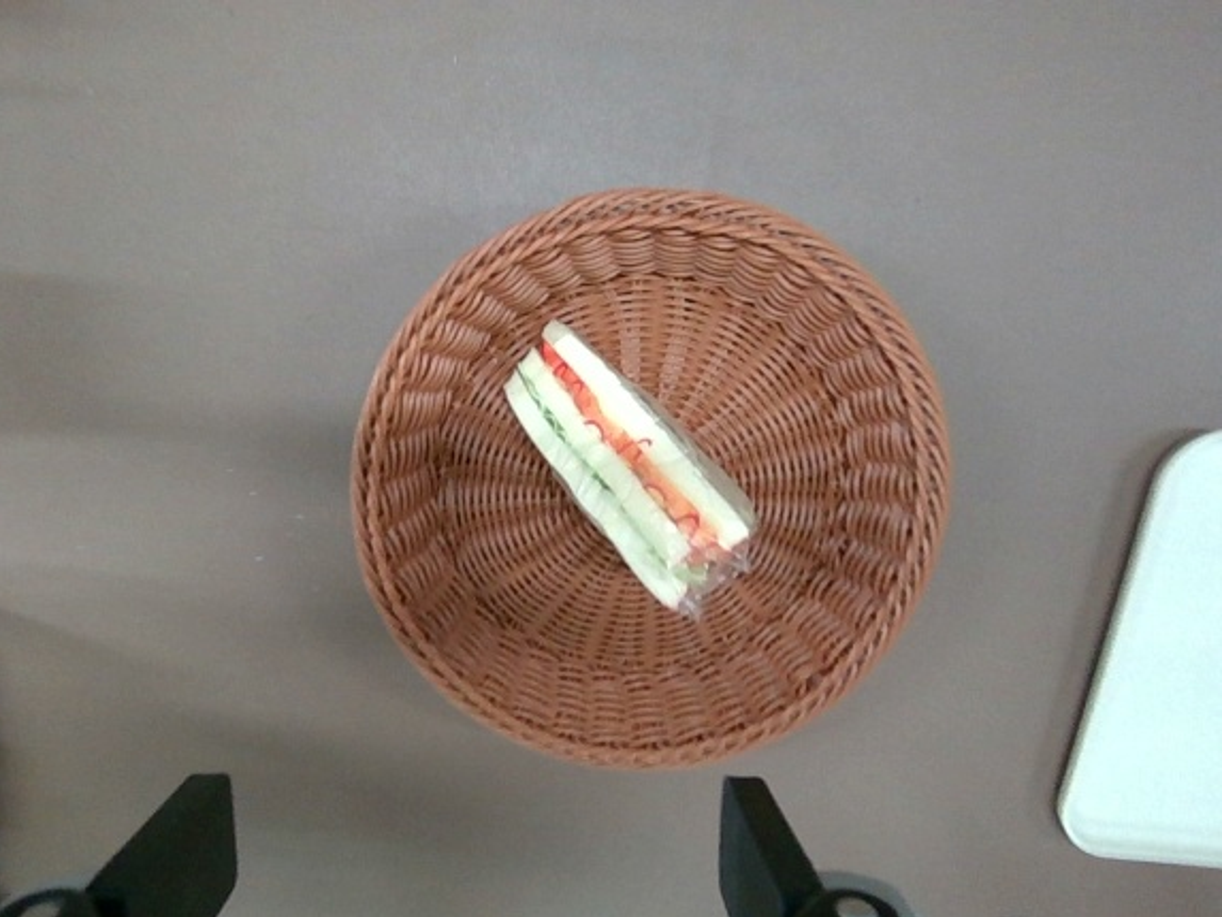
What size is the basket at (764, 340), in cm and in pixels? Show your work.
Physical span ≈ 28.8 cm
Opposite edges: (355, 478), (947, 478)
Span in pixels = 947 − 355 = 592 px
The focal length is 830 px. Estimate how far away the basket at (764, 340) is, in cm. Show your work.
Depth = focal length × physical span ÷ span in pixels = 830 × 28.8 ÷ 592 = 40.4 cm
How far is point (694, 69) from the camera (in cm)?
40.5
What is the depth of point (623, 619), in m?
0.467
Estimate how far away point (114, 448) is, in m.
0.460
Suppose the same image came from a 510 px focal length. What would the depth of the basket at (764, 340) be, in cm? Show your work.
Depth = focal length × physical span ÷ span in pixels = 510 × 28.8 ÷ 592 = 24.8 cm
